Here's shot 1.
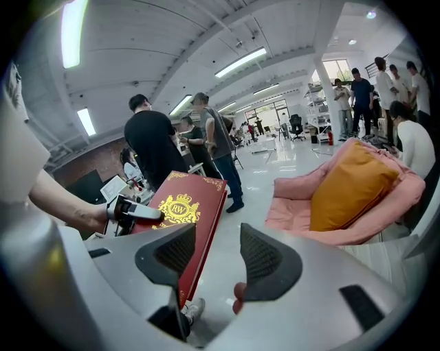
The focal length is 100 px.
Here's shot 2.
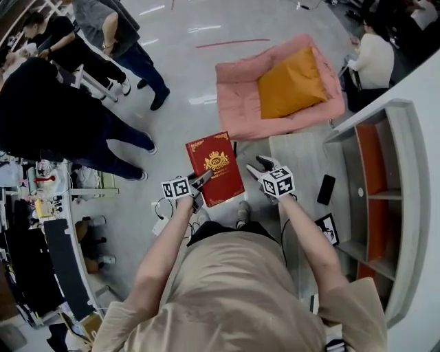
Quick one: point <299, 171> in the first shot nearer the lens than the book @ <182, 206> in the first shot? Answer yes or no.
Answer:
No
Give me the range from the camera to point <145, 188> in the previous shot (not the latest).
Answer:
1.15 meters
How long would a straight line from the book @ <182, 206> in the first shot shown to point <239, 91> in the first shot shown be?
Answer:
5.22 meters
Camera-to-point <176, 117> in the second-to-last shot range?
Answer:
4.20 meters
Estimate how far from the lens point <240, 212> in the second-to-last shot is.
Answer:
1.44 meters
